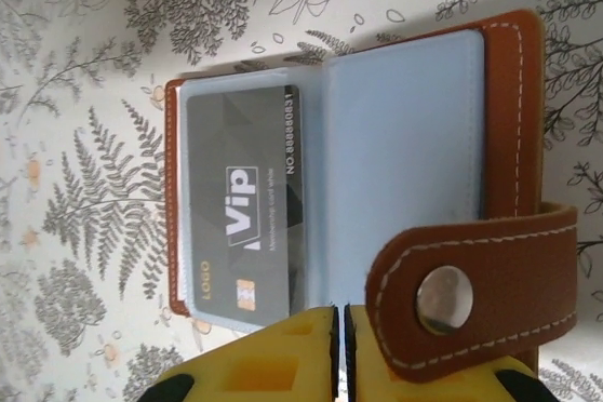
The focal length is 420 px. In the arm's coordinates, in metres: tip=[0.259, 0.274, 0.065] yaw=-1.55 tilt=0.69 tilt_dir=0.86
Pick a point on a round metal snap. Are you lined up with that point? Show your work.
Round metal snap: at (442, 298)
Spot straight below the gripper: (423, 272)
Gap right in the image: about 0.029 m
Gap up in the image: about 0.016 m, ignoring height (the point only appears below the landing spot because of the viewpoint)
Image right, in the arm's axes = (cos(yaw), sin(yaw)) = (cos(-1.55), sin(-1.55)) = (0.021, -1.000)
Image up, in the arm's axes = (-sin(yaw), cos(yaw)) = (1.000, 0.021)
Move = gap right * image right + gap up * image up = 0.029 * (0.021, -1.000) + 0.016 * (1.000, 0.021) = (0.017, -0.029) m
Target = tip + move = (0.259, 0.274) + (0.017, -0.029) = (0.276, 0.245) m
Length of the move = sqrt(0.017^2 + (-0.029)^2) = 0.034 m
Lined up (within 0.02 m)? 0.034 >= 0.02, so no
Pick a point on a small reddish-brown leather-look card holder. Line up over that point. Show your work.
Small reddish-brown leather-look card holder: at (404, 131)
Spot straight below the gripper: (423, 272)
Gap right in the image: about 0.006 m, ignoring height (the point only appears left of the landing spot because of the viewpoint)
Gap up in the image: about 0.044 m
Image right, in the arm's axes = (cos(yaw), sin(yaw)) = (cos(-1.55), sin(-1.55)) = (0.021, -1.000)
Image up, in the arm's axes = (-sin(yaw), cos(yaw)) = (1.000, 0.021)
Move = gap right * image right + gap up * image up = 0.006 * (0.021, -1.000) + 0.044 * (1.000, 0.021) = (0.044, -0.005) m
Target = tip + move = (0.259, 0.274) + (0.044, -0.005) = (0.303, 0.269) m
Length of the move = sqrt(0.044^2 + (-0.005)^2) = 0.044 m
Lined up before the move (within 0.02 m)? 0.044 >= 0.02, so no
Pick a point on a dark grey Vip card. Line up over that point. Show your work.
Dark grey Vip card: at (242, 217)
Spot straight below the gripper: (423, 272)
Gap right in the image: about -0.066 m
Gap up in the image: about 0.016 m
Image right, in the arm's axes = (cos(yaw), sin(yaw)) = (cos(-1.55), sin(-1.55)) = (0.021, -1.000)
Image up, in the arm's axes = (-sin(yaw), cos(yaw)) = (1.000, 0.021)
Move = gap right * image right + gap up * image up = -0.066 * (0.021, -1.000) + 0.016 * (1.000, 0.021) = (0.015, 0.066) m
Target = tip + move = (0.259, 0.274) + (0.015, 0.066) = (0.274, 0.340) m
Length of the move = sqrt(0.015^2 + 0.066^2) = 0.068 m
Lined up before the move (within 0.02 m)? 0.068 >= 0.02, so no
